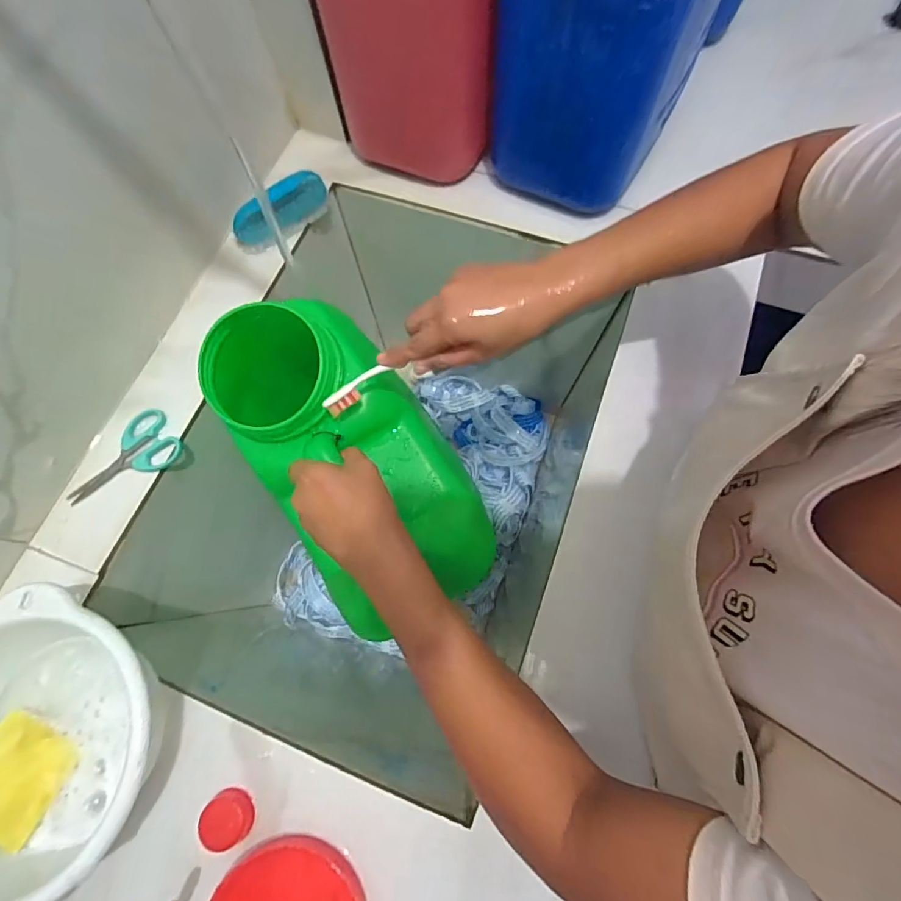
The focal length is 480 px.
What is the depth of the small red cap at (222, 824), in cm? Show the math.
Opposite edges: (227, 787), (227, 851)
True size across the view ≈ 5.2 cm
Apparent size = 851 − 787 = 64 px
Depth = focal length × true size ÷ apparent size = 480 × 5.2 ÷ 64 = 39.0 cm
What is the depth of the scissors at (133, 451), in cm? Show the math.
Opposite edges: (67, 498), (183, 440)
True size across the view ≈ 13.5 cm
Apparent size = √((183 − 67)² + (498 − 440)²) = 130 px
Depth = focal length × true size ÷ apparent size = 480 × 13.5 ÷ 130 = 49.8 cm
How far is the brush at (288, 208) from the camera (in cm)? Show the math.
Opposite edges: (235, 239), (325, 184)
True size across the view ≈ 12.5 cm
Apparent size = √((325 − 235)² + (239 − 184)²) = 105 px
Depth = focal length × true size ÷ apparent size = 480 × 12.5 ÷ 105 = 57.1 cm
